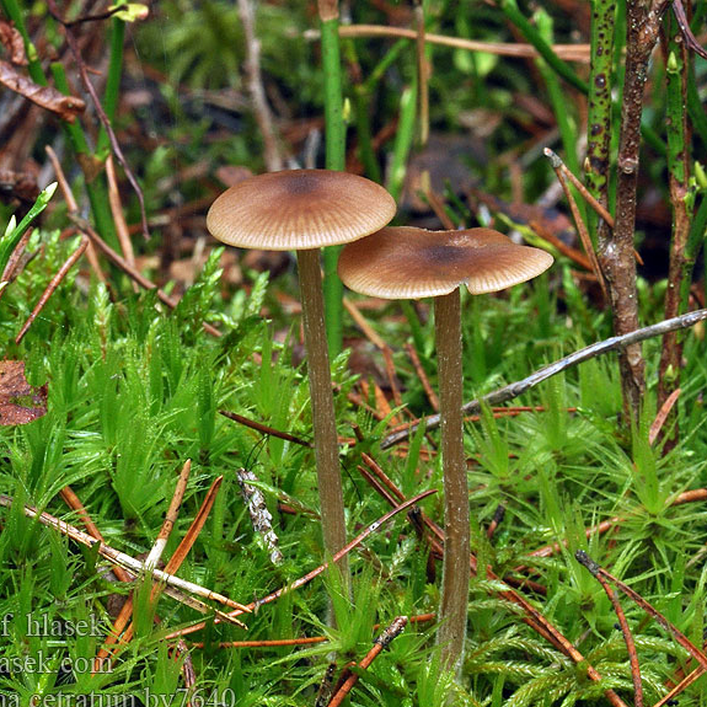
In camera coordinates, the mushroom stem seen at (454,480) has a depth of 18 cm.
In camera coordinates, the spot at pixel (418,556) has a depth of 20 cm.
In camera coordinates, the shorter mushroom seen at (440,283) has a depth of 17 cm.
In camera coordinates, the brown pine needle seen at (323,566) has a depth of 19 cm.
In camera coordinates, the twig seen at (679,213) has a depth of 22 cm.
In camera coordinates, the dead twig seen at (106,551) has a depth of 19 cm.
